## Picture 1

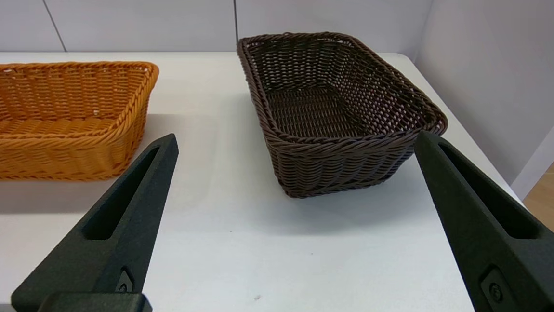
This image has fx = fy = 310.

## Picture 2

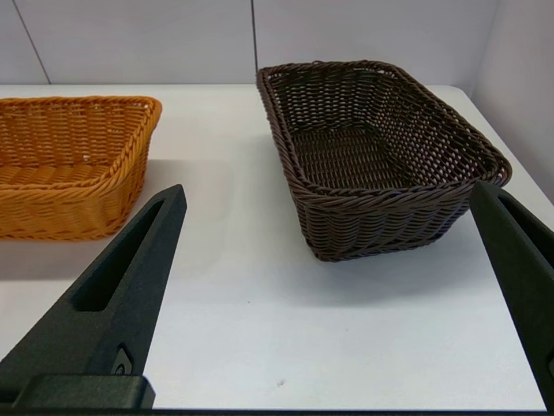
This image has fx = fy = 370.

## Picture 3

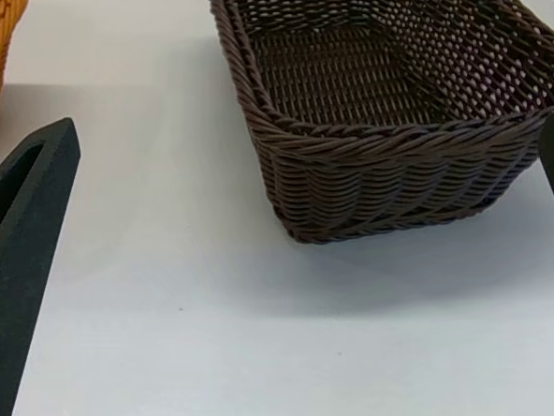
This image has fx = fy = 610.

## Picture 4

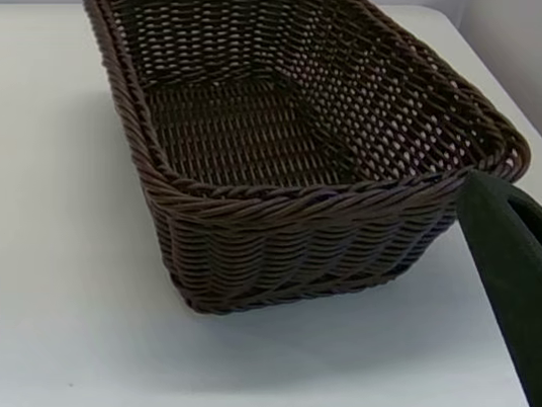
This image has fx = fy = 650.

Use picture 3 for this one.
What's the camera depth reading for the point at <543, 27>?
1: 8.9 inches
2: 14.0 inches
2: 14.0 inches
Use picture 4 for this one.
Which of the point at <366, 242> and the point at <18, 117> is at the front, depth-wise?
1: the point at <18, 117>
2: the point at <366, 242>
2: the point at <366, 242>
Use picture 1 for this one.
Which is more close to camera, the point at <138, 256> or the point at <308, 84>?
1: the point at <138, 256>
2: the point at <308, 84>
1: the point at <138, 256>
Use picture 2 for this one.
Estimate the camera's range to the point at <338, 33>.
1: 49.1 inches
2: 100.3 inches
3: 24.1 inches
3: 24.1 inches
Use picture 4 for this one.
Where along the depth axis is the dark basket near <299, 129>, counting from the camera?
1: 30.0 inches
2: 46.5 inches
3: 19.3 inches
3: 19.3 inches
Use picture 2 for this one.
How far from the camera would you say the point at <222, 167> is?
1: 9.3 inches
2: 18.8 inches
2: 18.8 inches
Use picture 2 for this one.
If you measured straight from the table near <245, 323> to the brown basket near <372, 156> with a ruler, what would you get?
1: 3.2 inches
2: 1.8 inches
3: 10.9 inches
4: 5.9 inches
3: 10.9 inches
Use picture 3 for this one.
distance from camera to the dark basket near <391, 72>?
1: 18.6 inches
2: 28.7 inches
1: 18.6 inches
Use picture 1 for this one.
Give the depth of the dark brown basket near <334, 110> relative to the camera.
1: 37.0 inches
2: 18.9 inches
2: 18.9 inches
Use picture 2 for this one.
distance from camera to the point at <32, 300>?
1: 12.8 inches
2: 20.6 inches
1: 12.8 inches
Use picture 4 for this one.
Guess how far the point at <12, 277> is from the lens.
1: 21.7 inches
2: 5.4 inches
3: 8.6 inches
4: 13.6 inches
4: 13.6 inches
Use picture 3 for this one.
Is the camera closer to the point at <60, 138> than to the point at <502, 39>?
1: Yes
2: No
1: Yes
